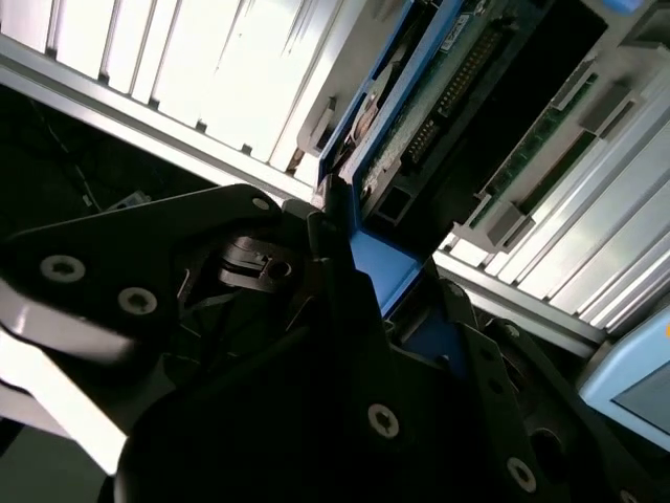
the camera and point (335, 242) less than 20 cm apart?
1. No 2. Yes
2

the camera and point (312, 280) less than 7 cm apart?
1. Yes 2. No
2

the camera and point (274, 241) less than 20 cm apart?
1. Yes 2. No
1

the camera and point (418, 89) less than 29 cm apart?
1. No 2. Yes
2

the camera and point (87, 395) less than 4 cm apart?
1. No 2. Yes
1

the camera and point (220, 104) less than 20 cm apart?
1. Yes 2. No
2

